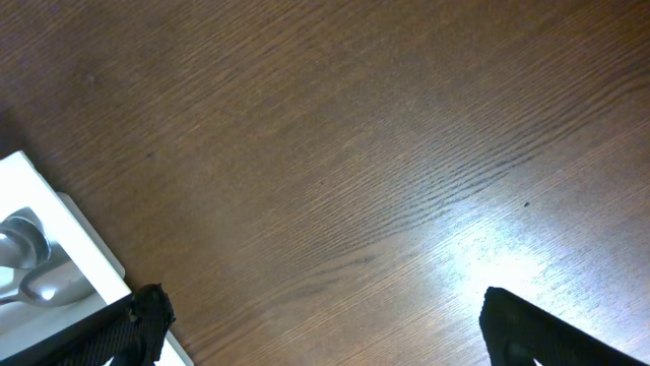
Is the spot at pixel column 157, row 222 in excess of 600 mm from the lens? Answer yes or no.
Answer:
No
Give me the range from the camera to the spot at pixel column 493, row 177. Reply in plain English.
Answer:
Roughly 275 mm.
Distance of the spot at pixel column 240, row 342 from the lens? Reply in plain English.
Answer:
Approximately 290 mm.
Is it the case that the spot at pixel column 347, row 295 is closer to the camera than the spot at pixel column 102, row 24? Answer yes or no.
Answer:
No
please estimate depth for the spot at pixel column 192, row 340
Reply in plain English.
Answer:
Estimated at 286 mm.
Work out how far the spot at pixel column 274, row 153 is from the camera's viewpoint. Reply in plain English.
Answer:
Approximately 258 mm.
